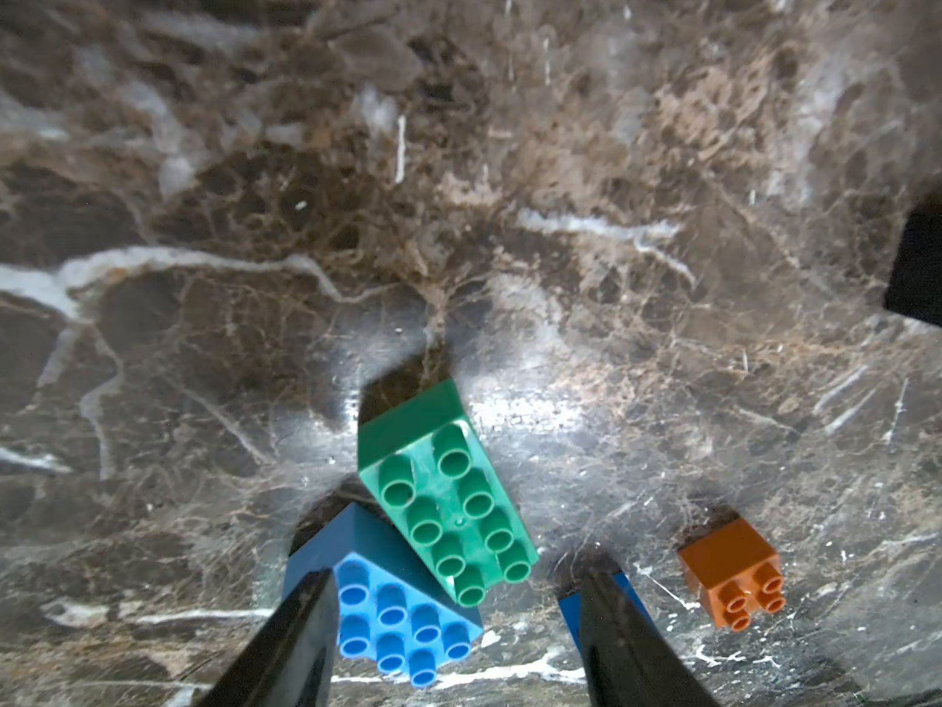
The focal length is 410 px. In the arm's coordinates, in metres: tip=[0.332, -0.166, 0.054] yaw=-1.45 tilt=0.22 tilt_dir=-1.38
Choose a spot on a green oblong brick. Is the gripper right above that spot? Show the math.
Green oblong brick: pixel (446, 503)
Going straight down, the gripper lands at: (439, 526)
Offset right in the picture ≈ 0.003 m
Offset up in the picture ≈ 0.005 m
Picture right, in the arm's axes = (cos(yaw), sin(yaw)) = (cos(-1.45), sin(-1.45)) = (0.121, -0.993)
Picture up, in the arm's axes = (-sin(yaw), cos(yaw)) = (0.993, 0.121)
Move = offset right · picture right + offset up · picture up = 0.003 · (0.121, -0.993) + 0.005 · (0.993, 0.121) = (0.005, -0.002) m
New position = tip + move = (0.332, -0.166) + (0.005, -0.002) = (0.337, -0.168) m
Length of the move = √(0.005² + (-0.002)²) = 0.005 m
Lined up (within 0.02 m)? 0.005 < 0.02, so yes
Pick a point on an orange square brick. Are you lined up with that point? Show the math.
Orange square brick: pixel (733, 573)
Going straight down, the gripper lands at: (439, 526)
Offset right in the picture ≈ 0.122 m
Offset up in the picture ≈ -0.059 m
Picture right, in the arm's axes = (cos(yaw), sin(yaw)) = (cos(-1.45), sin(-1.45)) = (0.121, -0.993)
Picture up, in the arm's axes = (-sin(yaw), cos(yaw)) = (0.993, 0.121)
Move = offset right · picture right + offset up · picture up = 0.122 · (0.121, -0.993) + (-0.059) · (0.993, 0.121) = (-0.044, -0.128) m
New position = tip + move = (0.332, -0.166) + (-0.044, -0.128) = (0.288, -0.294) m
Length of the move = √((-0.044)² + (-0.128)²) = 0.135 m
Lined up (within 0.02 m)? 0.135 ≥ 0.02, so no
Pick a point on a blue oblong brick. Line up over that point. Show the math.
Blue oblong brick: pixel (400, 621)
Going straight down, the gripper lands at: (439, 526)
Offset right in the picture ≈ -0.012 m
Offset up in the picture ≈ -0.035 m
Picture right, in the arm's axes = (cos(yaw), sin(yaw)) = (cos(-1.45), sin(-1.45)) = (0.121, -0.993)
Picture up, in the arm's axes = (-sin(yaw), cos(yaw)) = (0.993, 0.121)
Move = offset right · picture right + offset up · picture up = -0.012 · (0.121, -0.993) + (-0.035) · (0.993, 0.121) = (-0.036, 0.008) m
New position = tip + move = (0.332, -0.166) + (-0.036, 0.008) = (0.296, -0.158) m
Length of the move = √((-0.036)² + 0.008²) = 0.037 m
Already lined up (within 0.02 m)? 0.037 ≥ 0.02, so no
